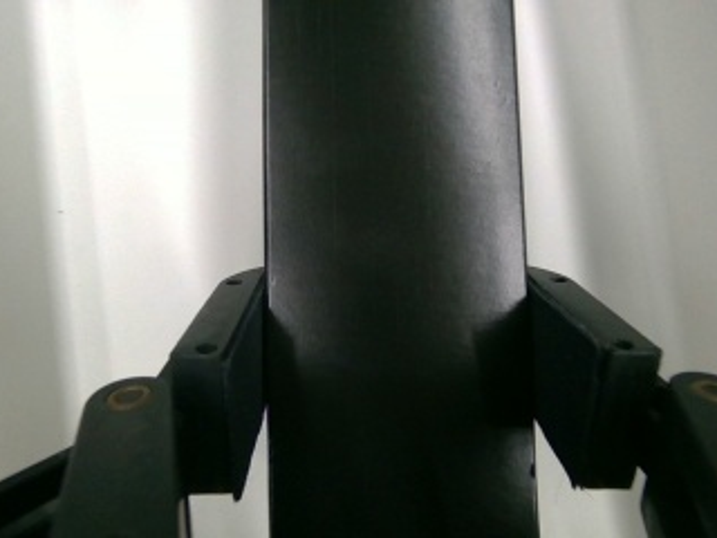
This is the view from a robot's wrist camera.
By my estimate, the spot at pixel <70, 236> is 0.141 m from the camera.
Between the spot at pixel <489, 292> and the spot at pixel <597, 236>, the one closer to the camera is the spot at pixel <489, 292>.
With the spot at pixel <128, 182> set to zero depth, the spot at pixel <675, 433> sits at -0.081 m.
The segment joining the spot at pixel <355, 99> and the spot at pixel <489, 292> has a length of 0.040 m.
